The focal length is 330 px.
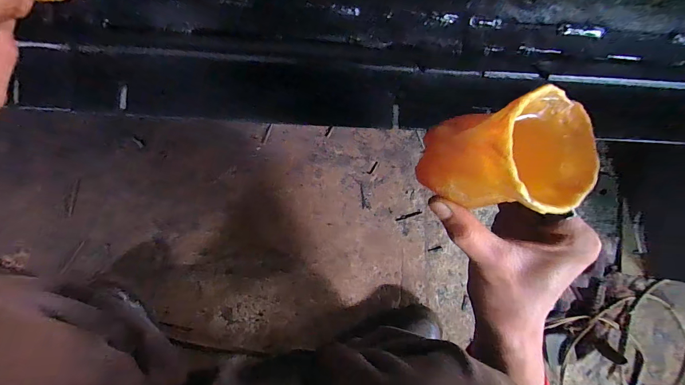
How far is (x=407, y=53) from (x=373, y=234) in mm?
328

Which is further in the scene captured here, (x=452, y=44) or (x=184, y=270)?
(x=184, y=270)

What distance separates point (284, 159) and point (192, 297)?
11.05 inches

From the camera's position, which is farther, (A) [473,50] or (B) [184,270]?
(B) [184,270]

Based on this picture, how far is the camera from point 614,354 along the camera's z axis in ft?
1.91

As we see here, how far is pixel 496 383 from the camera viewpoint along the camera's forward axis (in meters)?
0.20

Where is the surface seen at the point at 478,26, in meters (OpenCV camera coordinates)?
(0.139, -0.170, 0.332)

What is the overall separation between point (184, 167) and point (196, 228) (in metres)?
0.11

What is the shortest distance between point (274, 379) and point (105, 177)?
44.5 cm

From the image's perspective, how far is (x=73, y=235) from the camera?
54.2cm

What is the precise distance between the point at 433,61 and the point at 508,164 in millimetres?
225

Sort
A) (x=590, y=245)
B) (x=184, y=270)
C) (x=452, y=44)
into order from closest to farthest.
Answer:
(x=590, y=245)
(x=452, y=44)
(x=184, y=270)

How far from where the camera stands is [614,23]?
328 millimetres

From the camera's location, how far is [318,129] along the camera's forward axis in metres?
0.57

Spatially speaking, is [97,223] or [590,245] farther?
[97,223]

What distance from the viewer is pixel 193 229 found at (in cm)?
55.8

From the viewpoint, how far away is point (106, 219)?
0.55 metres

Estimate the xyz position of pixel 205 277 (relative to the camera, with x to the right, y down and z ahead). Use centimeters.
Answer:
(-23.5, 14.5, 55.8)

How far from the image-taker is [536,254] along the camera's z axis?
7.94 inches

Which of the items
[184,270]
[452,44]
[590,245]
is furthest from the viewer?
[184,270]

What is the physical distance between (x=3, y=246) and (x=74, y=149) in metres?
0.20

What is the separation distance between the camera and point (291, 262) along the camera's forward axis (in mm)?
570

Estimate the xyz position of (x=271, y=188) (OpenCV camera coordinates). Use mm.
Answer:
(-125, -7, 575)
